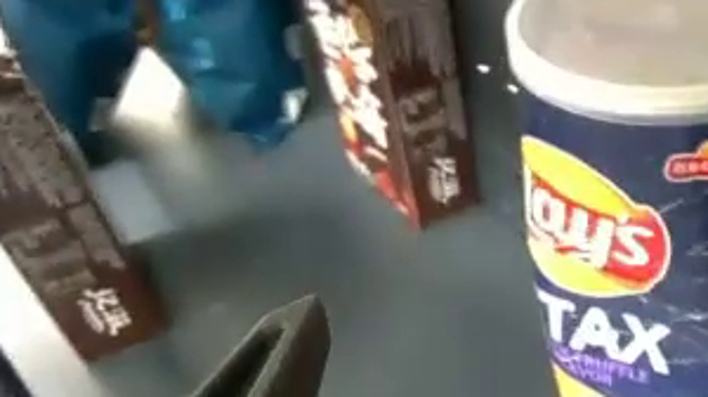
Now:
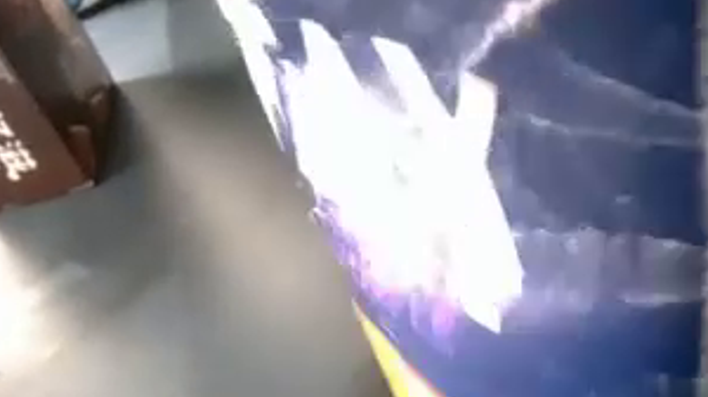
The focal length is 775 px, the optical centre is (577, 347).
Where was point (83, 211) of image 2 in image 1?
[171, 350]
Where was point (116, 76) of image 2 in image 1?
[132, 237]
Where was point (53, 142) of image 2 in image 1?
[144, 304]
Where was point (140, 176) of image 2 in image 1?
[203, 317]
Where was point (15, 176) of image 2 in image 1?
[115, 332]
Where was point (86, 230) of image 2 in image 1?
[182, 364]
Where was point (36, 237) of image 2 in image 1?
[143, 374]
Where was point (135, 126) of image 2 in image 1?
[175, 278]
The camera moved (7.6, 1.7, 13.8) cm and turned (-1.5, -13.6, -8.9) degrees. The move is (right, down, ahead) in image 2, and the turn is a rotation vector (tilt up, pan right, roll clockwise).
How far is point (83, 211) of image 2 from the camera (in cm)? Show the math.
Same point in image 1: (171, 350)
Lens distortion: small
With the camera's turn undone = (171, 350) rotated by (1.5, 13.6, 8.9) degrees = (388, 286)
Disparity in x = 388 − 83 = 305 px
Pixels from centre = 388 − 577 = -189 px
Depth = (focal length × move right − pixels from centre × move ahead) ÷ disparity = (775 × 7.6 − (-189) × 13.8) ÷ 305 = (5890 − (-2608.2)) ÷ 305 = 8498.2 ÷ 305 = 27.9 cm
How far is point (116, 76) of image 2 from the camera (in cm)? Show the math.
Same point in image 1: (132, 237)
Lens distortion: small
With the camera's turn undone = (132, 237) rotated by (1.5, 13.6, 8.9) degrees = (370, 179)
Disparity in x = 370 − 116 = 254 px
Pixels from centre = 370 − 577 = -207 px
Depth = (focal length × move right − pixels from centre × move ahead) ÷ disparity = (775 × 7.6 − (-207) × 13.8) ÷ 254 = (5890 − (-2856.6)) ÷ 254 = 8746.6 ÷ 254 = 34.4 cm
